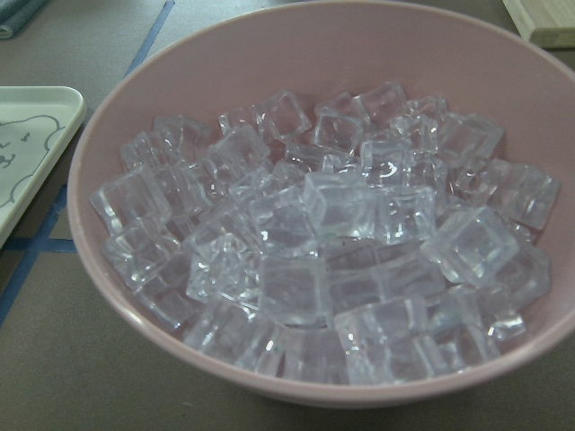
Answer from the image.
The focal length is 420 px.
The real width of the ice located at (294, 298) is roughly 0.023 m.
